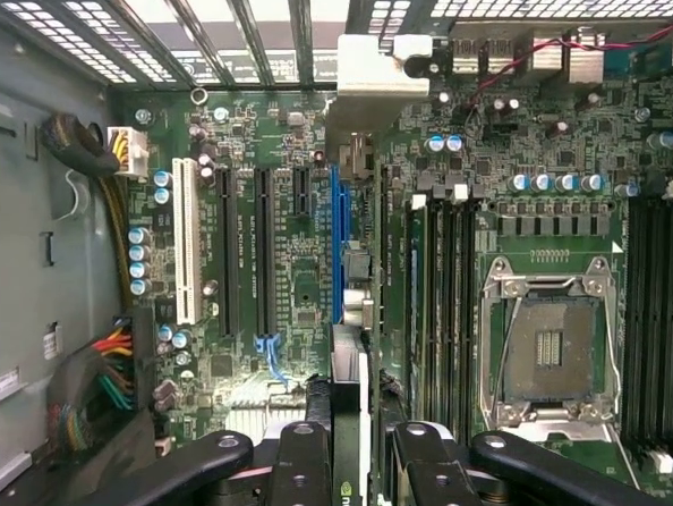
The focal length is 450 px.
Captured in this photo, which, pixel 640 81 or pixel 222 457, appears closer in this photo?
pixel 222 457

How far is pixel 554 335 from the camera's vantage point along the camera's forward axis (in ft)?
0.820

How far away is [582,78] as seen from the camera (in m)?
0.214

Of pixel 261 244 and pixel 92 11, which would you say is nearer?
pixel 92 11

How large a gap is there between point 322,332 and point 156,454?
0.369ft

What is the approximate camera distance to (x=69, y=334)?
19.5cm

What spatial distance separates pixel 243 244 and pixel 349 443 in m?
0.140

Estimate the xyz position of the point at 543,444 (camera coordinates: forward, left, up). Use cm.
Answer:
(25.7, -11.9, -11.0)

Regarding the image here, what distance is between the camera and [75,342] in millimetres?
200

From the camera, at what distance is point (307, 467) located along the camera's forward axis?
8.8 centimetres

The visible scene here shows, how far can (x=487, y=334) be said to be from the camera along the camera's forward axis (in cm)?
24.8

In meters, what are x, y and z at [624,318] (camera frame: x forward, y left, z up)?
(0.253, -0.163, -0.037)

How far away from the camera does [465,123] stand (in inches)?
9.48

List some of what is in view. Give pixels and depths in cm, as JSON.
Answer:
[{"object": "gpu", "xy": [348, 376], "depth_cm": 13.3}, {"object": "bare processor socket", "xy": [548, 352], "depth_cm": 25.0}]

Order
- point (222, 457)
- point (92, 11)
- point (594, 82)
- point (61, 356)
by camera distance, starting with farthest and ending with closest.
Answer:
point (594, 82) → point (61, 356) → point (92, 11) → point (222, 457)

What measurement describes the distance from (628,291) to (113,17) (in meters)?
0.279

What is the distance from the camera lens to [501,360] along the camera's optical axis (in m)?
0.249

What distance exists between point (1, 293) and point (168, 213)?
0.308 feet
